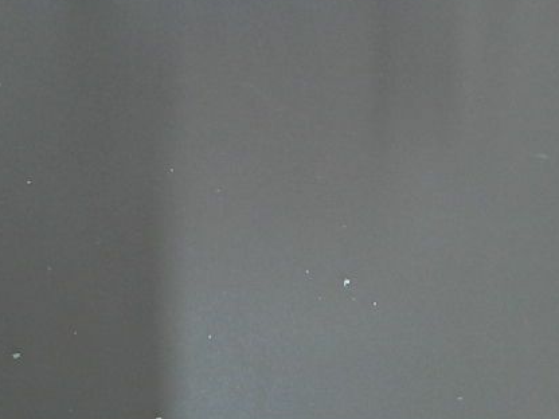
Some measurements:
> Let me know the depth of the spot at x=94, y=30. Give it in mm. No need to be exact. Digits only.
287
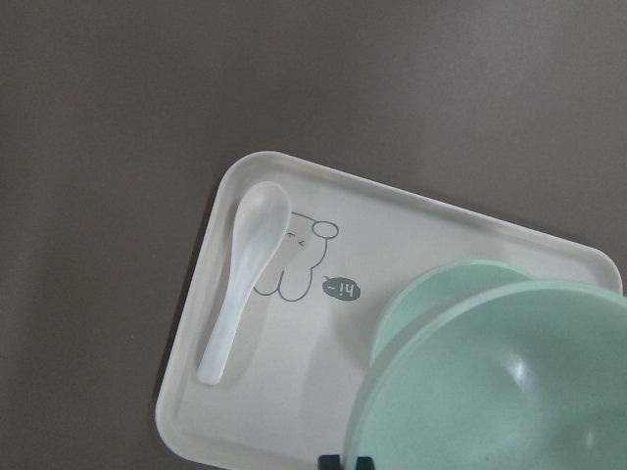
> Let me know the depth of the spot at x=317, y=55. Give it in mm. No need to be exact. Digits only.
322
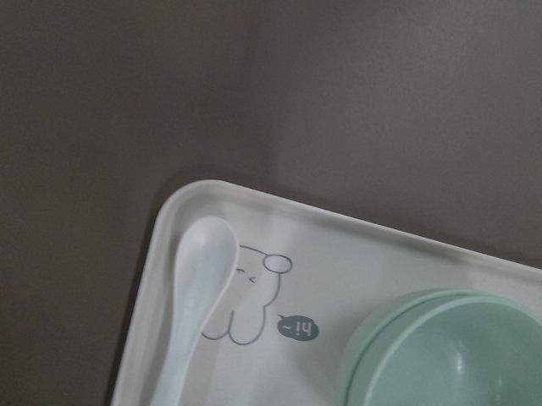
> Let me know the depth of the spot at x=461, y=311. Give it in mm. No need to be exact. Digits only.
237
